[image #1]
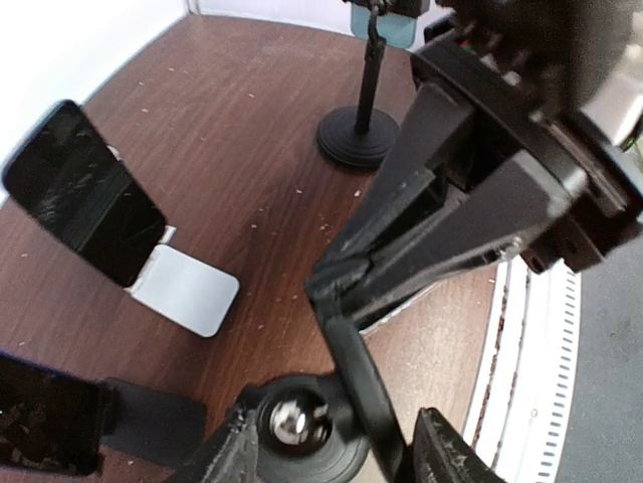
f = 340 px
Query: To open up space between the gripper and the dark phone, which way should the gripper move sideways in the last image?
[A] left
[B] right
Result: B
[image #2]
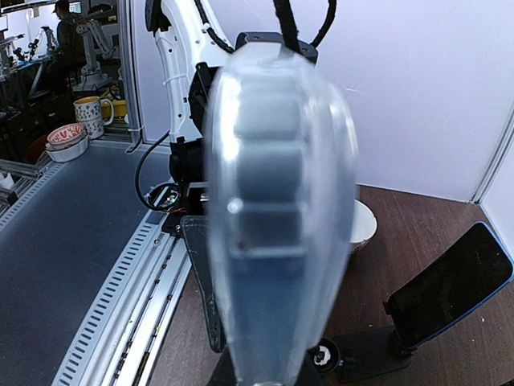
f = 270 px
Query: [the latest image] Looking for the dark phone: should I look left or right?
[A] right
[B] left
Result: A
